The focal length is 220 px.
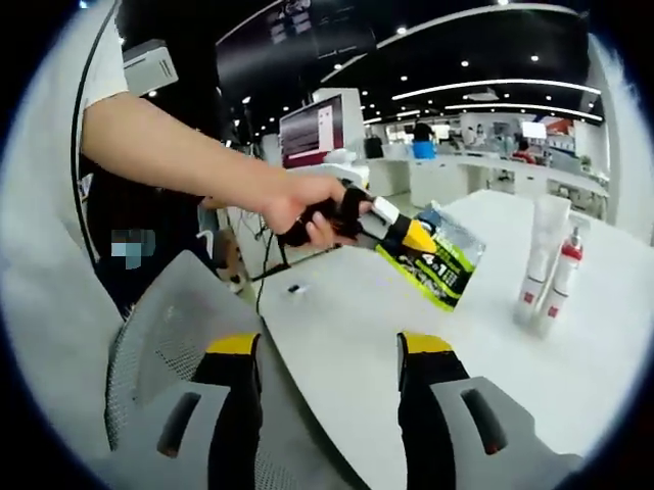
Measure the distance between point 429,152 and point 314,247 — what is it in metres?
3.10

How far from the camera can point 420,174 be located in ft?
8.91

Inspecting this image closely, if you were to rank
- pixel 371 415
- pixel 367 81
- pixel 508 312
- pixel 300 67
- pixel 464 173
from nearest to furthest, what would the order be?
1. pixel 371 415
2. pixel 508 312
3. pixel 300 67
4. pixel 464 173
5. pixel 367 81

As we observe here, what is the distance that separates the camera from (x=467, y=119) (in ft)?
13.67

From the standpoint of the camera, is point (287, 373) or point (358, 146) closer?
point (287, 373)

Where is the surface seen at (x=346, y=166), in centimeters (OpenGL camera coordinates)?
(2.5, 10.2, -28.3)

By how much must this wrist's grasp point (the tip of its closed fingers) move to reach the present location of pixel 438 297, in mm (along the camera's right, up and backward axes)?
(121, -12, -104)

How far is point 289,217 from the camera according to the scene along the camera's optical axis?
0.791 feet

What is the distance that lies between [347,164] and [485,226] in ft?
1.71

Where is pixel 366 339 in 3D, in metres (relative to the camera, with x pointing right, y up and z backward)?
(0.053, -0.139, -0.281)

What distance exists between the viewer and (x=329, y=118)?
0.58 m

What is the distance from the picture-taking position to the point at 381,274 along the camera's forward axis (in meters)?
0.42

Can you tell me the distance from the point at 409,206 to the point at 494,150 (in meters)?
3.37

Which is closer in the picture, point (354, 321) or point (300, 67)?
point (354, 321)

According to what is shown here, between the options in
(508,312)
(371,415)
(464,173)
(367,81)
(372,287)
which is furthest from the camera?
(367,81)

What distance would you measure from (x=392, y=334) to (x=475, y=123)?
6140mm

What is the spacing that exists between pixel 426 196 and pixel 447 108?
151.20 inches

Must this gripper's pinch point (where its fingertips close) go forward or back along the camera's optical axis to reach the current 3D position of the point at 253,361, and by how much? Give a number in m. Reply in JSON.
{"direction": "back", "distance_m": 0.052}

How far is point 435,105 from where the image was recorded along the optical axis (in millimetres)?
4421

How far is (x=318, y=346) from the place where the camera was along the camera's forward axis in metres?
0.28

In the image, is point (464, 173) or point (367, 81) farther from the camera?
point (367, 81)

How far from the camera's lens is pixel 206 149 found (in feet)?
0.61

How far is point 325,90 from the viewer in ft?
12.77

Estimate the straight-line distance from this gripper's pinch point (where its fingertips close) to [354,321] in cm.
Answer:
20.5

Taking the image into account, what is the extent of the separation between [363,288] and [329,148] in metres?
0.43

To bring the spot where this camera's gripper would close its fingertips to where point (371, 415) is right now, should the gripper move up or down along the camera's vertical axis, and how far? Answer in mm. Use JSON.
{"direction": "down", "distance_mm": 132}

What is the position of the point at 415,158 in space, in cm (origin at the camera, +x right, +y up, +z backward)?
(123.9, 118.8, -276.9)
